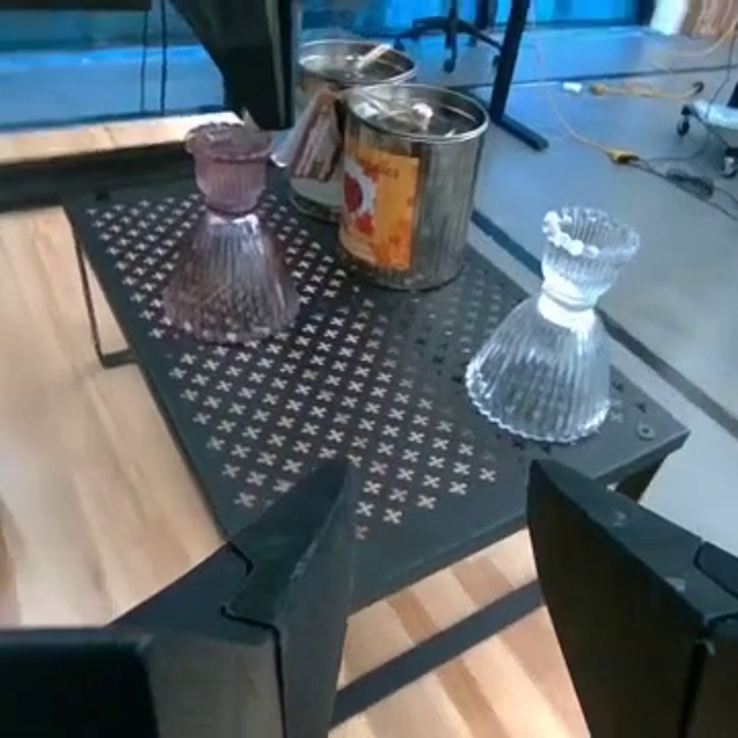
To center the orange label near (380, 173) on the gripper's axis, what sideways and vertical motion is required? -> Left by 0.016 m and up by 0.030 m.
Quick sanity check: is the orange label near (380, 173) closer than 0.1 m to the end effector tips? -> Nope.
